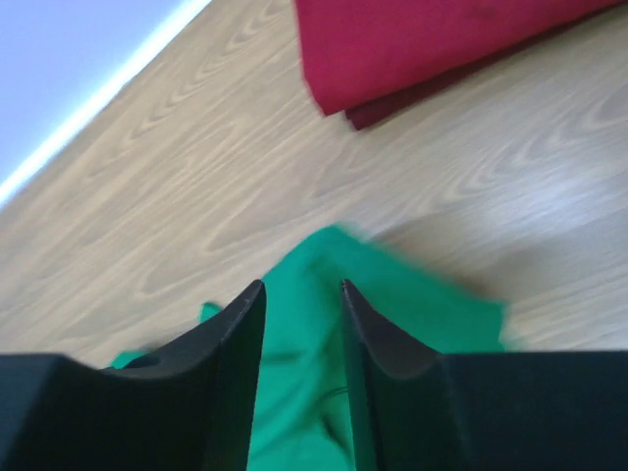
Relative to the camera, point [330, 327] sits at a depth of 31 centimeters.
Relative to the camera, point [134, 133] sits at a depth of 45 centimeters.
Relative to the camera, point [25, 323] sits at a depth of 56 centimeters.
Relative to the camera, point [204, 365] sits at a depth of 7 centimeters.
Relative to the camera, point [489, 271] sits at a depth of 27 centimeters.
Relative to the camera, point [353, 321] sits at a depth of 10 centimeters.
